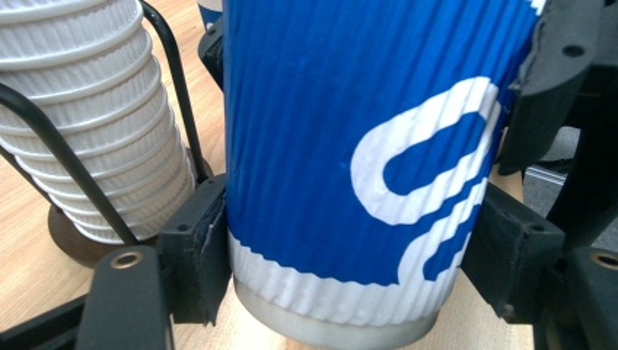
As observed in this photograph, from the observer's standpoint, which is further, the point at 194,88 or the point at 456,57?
the point at 194,88

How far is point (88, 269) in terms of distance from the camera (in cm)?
19.5

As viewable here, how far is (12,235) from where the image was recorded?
8.12 inches

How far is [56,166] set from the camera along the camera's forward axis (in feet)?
0.474

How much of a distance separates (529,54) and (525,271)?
46 millimetres

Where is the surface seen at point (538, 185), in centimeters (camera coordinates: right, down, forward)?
(87.5, 4.0, 119.9)

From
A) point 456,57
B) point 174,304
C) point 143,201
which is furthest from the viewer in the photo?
point 143,201

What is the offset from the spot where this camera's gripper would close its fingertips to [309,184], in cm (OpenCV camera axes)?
(-1.0, -0.6, -5.6)

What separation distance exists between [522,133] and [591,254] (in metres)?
0.027

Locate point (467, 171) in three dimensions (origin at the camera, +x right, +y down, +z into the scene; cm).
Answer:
(3.0, -0.1, 5.9)

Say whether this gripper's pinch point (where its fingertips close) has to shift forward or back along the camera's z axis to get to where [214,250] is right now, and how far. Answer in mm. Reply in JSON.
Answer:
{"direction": "back", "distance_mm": 38}

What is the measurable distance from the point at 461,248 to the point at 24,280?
9.46 inches

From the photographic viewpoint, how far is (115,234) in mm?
188

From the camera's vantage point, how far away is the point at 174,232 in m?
0.067

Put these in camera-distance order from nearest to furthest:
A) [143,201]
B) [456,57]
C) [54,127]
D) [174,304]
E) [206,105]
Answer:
[456,57]
[174,304]
[54,127]
[143,201]
[206,105]

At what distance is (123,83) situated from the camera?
136 millimetres

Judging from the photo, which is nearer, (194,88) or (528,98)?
(528,98)

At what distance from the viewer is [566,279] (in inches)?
2.44

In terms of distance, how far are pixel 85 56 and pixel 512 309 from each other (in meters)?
0.157

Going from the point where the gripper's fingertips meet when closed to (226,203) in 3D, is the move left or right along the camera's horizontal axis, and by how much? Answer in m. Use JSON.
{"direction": "left", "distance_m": 0.030}

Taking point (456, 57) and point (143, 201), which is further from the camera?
point (143, 201)

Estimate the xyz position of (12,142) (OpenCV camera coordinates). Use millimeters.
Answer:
(-129, -14, 137)

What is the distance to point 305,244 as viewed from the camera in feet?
0.204

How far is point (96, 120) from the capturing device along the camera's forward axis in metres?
0.133

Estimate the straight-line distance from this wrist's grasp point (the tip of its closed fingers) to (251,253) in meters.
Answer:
0.051

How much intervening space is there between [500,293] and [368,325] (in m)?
0.033

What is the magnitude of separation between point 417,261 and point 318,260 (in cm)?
2.0
